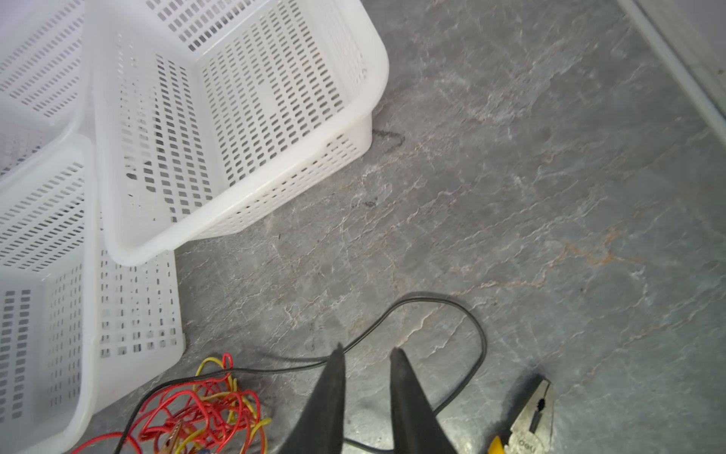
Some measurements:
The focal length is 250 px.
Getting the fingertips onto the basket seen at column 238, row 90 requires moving one hundred sixty-nine millimetres left, seventy-seven millimetres up and three hundred eighteen millimetres forward.
